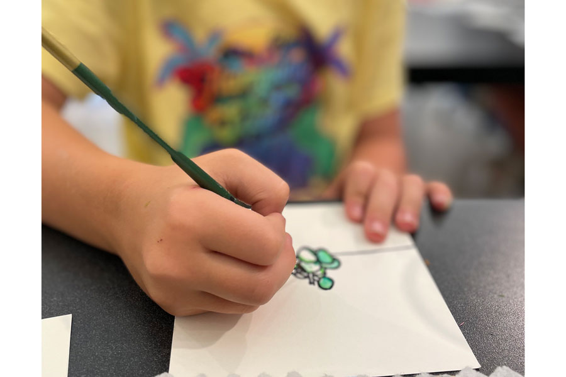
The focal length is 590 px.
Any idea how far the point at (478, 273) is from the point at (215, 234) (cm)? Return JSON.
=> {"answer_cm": 17.9}
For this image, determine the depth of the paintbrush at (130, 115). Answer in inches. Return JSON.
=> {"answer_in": 11.2}
